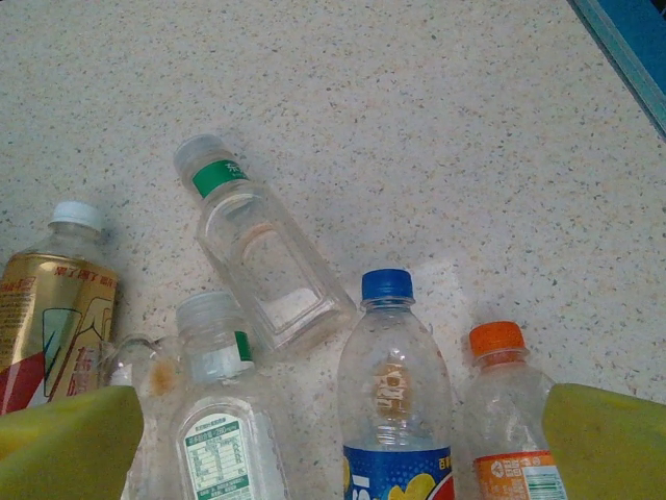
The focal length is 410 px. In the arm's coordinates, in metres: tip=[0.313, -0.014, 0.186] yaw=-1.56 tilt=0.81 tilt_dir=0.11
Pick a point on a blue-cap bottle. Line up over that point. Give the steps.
Blue-cap bottle: at (388, 385)
Where the gripper would land: (367, 403)
Gap right in the picture ≈ 0.011 m
Gap up in the picture ≈ 0.009 m
Picture right, in the arm's axes = (cos(yaw), sin(yaw)) = (cos(-1.56), sin(-1.56)) = (0.011, -1.000)
Picture up, in the arm's axes = (-sin(yaw), cos(yaw)) = (1.000, 0.011)
Move = gap right × picture right + gap up × picture up = 0.011 × (0.011, -1.000) + 0.009 × (1.000, 0.011) = (0.009, -0.011) m
Goal = tip + move = (0.313, -0.014) + (0.009, -0.011) = (0.322, -0.025) m
Length of the move = √(0.009² + (-0.011)²) = 0.014 m
Lined up before the move (within 0.02 m)? 0.014 < 0.02, so yes
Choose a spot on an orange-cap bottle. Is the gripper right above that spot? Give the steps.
Orange-cap bottle: at (502, 411)
Where the gripper would land: (367, 403)
Gap right in the picture ≈ 0.067 m
Gap up in the picture ≈ -0.005 m
Picture right, in the arm's axes = (cos(yaw), sin(yaw)) = (cos(-1.56), sin(-1.56)) = (0.011, -1.000)
Picture up, in the arm's axes = (-sin(yaw), cos(yaw)) = (1.000, 0.011)
Move = gap right × picture right + gap up × picture up = 0.067 × (0.011, -1.000) + (-0.005) × (1.000, 0.011) = (-0.004, -0.067) m
Goal = tip + move = (0.313, -0.014) + (-0.004, -0.067) = (0.309, -0.081) m
Length of the move = √((-0.004)² + (-0.067)²) = 0.067 m
Lined up (within 0.02 m)? 0.067 ≥ 0.02, so no
